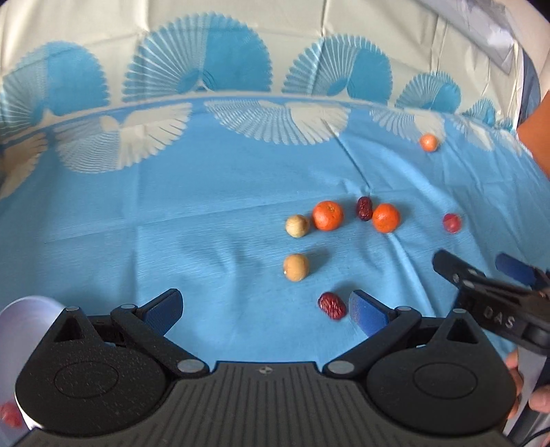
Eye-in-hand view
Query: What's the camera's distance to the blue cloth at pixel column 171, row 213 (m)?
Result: 0.286 m.
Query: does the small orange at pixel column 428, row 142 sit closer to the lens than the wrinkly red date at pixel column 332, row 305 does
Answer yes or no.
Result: No.
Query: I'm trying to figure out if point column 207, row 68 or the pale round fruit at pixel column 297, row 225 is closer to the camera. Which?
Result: The pale round fruit at pixel column 297, row 225.
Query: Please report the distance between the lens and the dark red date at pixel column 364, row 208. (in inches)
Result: 12.1 in.
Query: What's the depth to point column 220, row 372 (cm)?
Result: 5.7 cm.
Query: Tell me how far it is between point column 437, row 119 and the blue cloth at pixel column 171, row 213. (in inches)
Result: 24.8 in.
